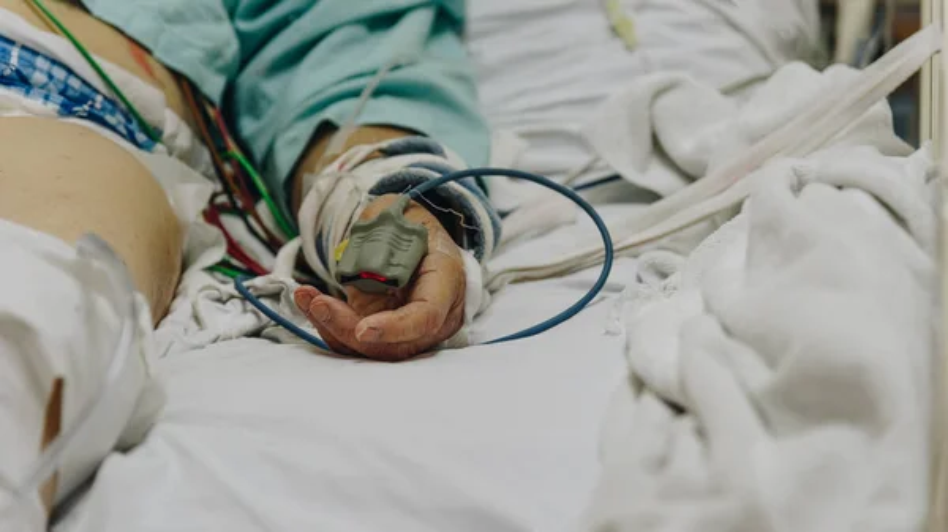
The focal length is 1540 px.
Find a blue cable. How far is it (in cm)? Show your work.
Position in the image: (458, 177)
Endpoints: (247, 300), (607, 231)
Span in pixels = √((607 - 247)² + (300 - 231)²) = 367 px
Physical span ≈ 27.9 cm
Distance = focal length × physical span / span in pixels = 1540 × 27.9 / 367 = 117.1 cm
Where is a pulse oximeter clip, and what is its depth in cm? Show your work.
Position in the image: (383, 251)
Endpoints: (343, 284), (414, 223)
Span in pixels = √((414 - 343)² + (284 - 223)²) = 94 px
Physical span ≈ 6.4 cm
Distance = focal length × physical span / span in pixels = 1540 × 6.4 / 94 = 104.9 cm
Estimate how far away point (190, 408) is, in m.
0.962
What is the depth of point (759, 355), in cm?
85.1
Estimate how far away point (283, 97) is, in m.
1.430
